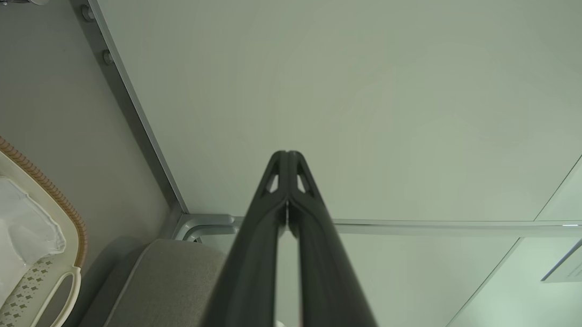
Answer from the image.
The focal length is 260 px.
**Question:** Would you say the basket is behind the point at (117, 250), depth-wise, from the camera's view?
**Answer:** No.

